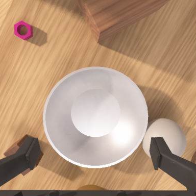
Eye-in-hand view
the nut near column 18, row 29 range from camera = 225 mm
far object the ball near column 168, row 134 vs the bowl near column 95, row 117 = The bowl
the spot at pixel column 118, row 94 range from camera = 241 mm
the spot at pixel column 65, row 188 depth estimate = 271 mm
distance the bowl near column 95, row 117 to the spot at pixel column 118, row 94 = 45 mm
